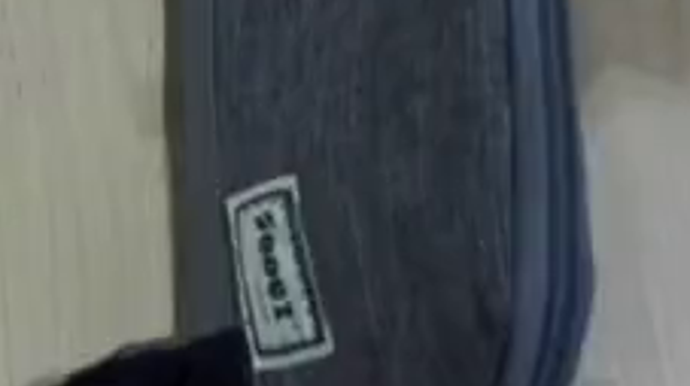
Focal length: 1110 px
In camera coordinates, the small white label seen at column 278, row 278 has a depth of 22.5 centimetres.
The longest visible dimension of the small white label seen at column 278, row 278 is 3.8 centimetres.
